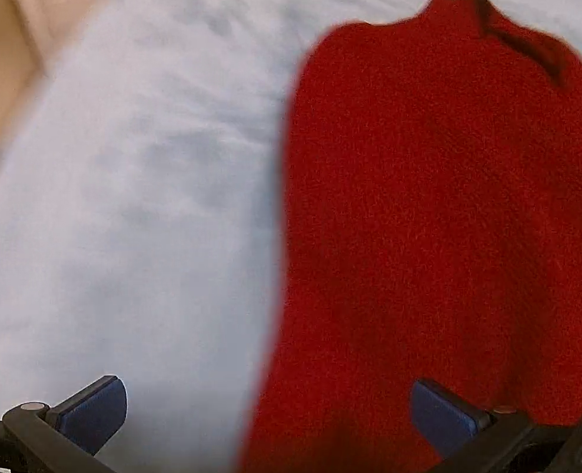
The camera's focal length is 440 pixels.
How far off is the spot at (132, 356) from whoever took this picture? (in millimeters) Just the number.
216
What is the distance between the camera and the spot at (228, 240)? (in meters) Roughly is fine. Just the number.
0.26
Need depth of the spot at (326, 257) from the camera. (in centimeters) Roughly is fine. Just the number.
25
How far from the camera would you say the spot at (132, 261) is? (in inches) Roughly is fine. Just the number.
10
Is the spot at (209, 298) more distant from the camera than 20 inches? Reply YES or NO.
NO
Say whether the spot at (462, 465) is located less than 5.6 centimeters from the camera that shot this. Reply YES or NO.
NO
